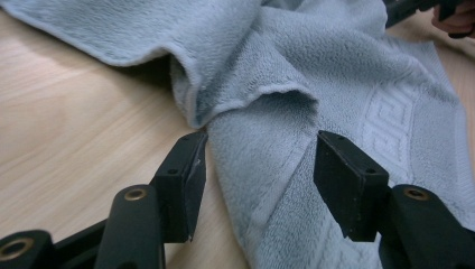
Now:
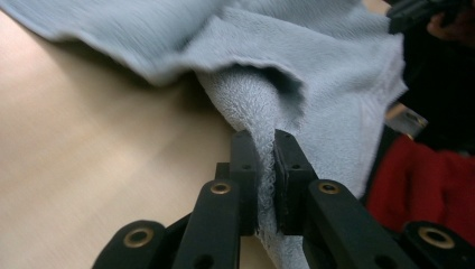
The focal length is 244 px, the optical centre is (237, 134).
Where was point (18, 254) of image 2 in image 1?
out of view
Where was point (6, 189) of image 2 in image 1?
out of view
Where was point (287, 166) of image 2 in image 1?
on the gripper
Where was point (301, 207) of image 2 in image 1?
on the gripper
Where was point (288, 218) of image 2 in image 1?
on the gripper
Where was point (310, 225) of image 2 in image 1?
on the gripper
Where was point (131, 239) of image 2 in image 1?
on the gripper
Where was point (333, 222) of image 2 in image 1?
on the gripper
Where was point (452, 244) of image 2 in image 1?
on the gripper
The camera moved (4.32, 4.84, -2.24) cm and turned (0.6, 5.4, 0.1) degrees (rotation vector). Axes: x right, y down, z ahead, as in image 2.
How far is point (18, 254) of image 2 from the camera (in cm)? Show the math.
In image 1: out of view, so can't triangulate
Depth ~ 10.4 cm
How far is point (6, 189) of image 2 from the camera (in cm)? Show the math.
In image 1: out of view, so can't triangulate
Depth ~ 11.6 cm
